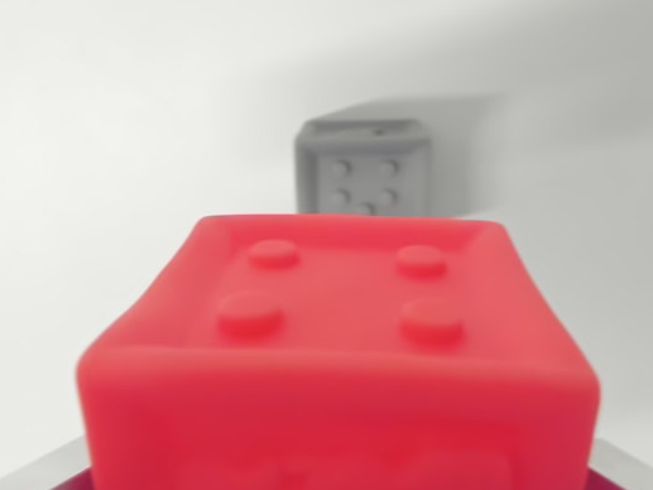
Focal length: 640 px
Question: Distance from camera to the spot at (244, 246): does it exceed 4 centimetres?
Answer: yes

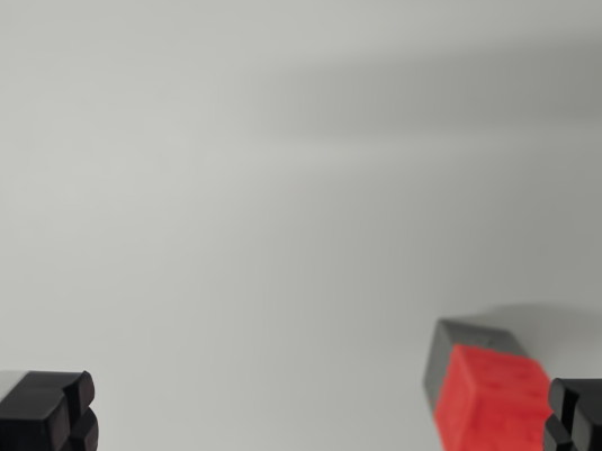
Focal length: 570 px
Question: Distance from camera to the spot at (51, 180): does it exceed 80 centimetres?
Answer: no

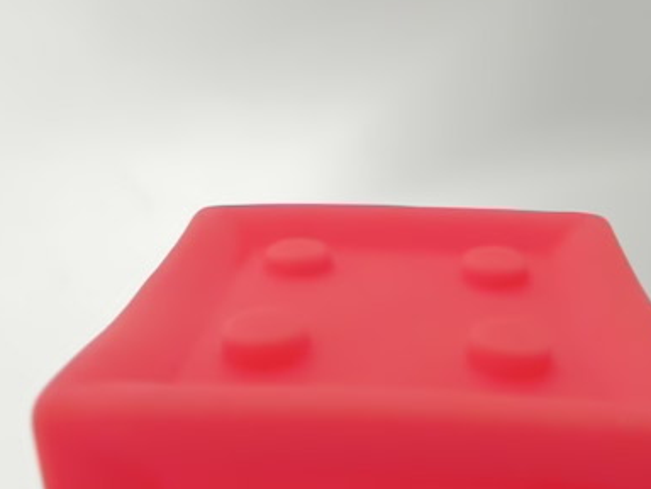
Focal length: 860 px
Question: Distance from camera to the spot at (373, 481): does it exceed 3 centimetres?
Answer: yes

